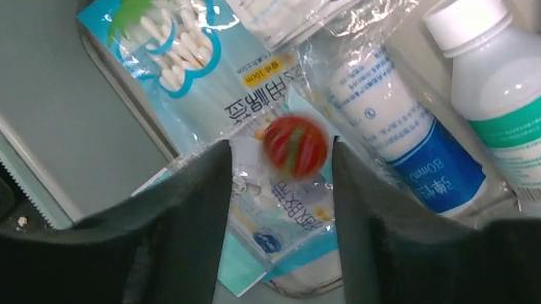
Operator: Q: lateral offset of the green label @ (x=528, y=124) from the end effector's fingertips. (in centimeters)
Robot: Right by 9.1cm
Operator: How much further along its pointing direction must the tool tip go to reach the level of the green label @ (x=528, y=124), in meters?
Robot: Approximately 0.007m
